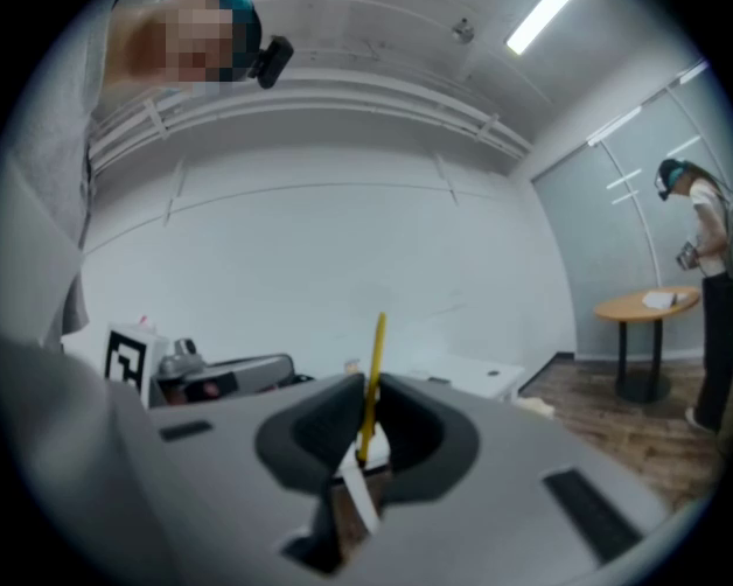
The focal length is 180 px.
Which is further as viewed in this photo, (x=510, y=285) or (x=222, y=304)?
(x=510, y=285)

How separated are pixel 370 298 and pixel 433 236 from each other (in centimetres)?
74.8

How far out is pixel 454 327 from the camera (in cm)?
125.7

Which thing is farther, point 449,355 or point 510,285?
point 510,285

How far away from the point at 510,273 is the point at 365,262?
5.066ft

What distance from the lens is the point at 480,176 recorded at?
1.68 metres

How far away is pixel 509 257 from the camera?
5.064 feet

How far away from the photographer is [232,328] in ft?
3.00

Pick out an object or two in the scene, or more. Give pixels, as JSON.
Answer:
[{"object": "round wooden table", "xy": [648, 304]}, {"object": "thin yellow strip", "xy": [374, 356]}]

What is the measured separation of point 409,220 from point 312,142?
114.4cm

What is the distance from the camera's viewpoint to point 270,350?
3.116ft

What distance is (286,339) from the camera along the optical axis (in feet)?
3.23

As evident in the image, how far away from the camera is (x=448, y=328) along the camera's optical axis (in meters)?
1.24

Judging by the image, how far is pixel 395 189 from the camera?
1322mm

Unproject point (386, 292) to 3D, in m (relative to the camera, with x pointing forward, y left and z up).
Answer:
(1.171, -0.138, 0.004)

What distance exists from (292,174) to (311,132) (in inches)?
24.05

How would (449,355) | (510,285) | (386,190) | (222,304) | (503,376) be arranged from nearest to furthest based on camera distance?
(503,376) → (222,304) → (449,355) → (386,190) → (510,285)

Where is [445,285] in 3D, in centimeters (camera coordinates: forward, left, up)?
(129.1, -61.4, 5.7)
